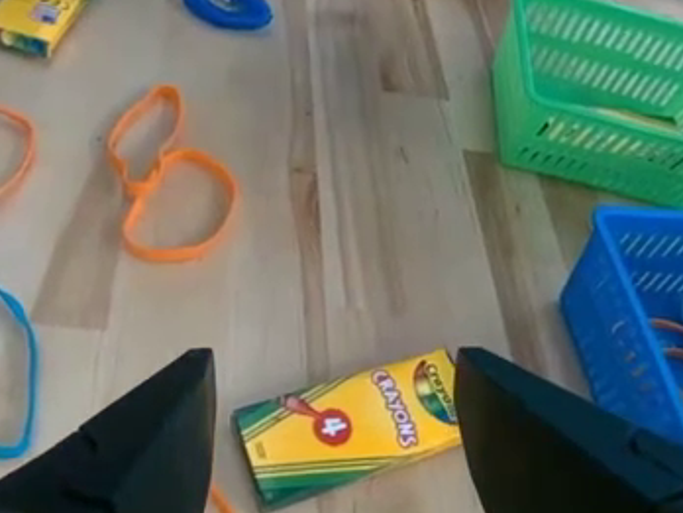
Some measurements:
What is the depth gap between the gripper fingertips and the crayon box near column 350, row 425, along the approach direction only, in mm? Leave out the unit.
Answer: 113
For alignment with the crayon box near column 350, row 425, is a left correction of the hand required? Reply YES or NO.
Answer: NO
